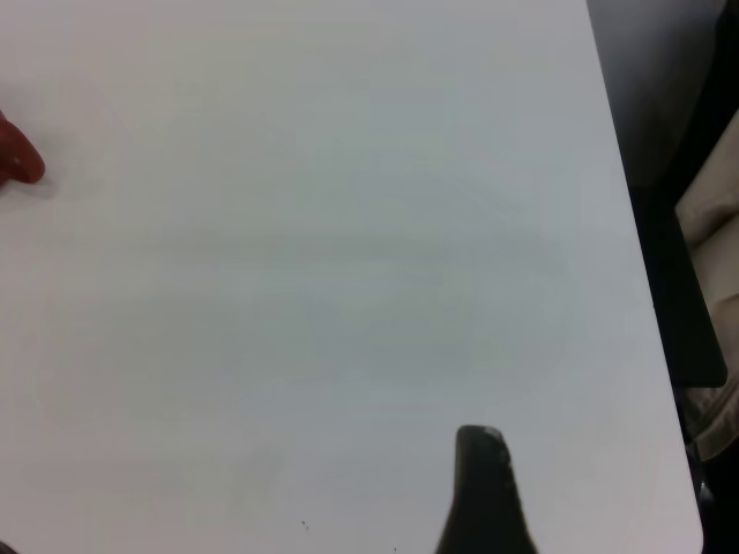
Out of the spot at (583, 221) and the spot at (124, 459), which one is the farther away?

The spot at (583, 221).

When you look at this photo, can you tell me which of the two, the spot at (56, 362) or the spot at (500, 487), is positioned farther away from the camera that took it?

The spot at (56, 362).

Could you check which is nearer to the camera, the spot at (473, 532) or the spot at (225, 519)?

The spot at (473, 532).

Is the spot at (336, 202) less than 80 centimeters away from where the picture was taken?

Yes.

